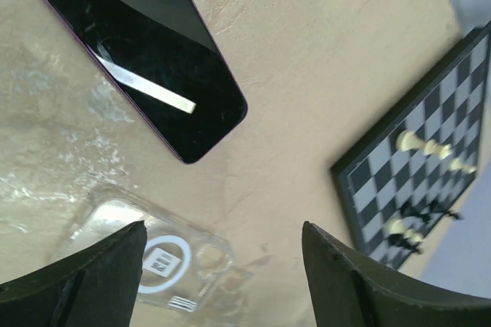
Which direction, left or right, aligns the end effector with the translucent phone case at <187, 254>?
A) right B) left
B

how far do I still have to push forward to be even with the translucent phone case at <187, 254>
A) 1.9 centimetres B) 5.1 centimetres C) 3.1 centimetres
B

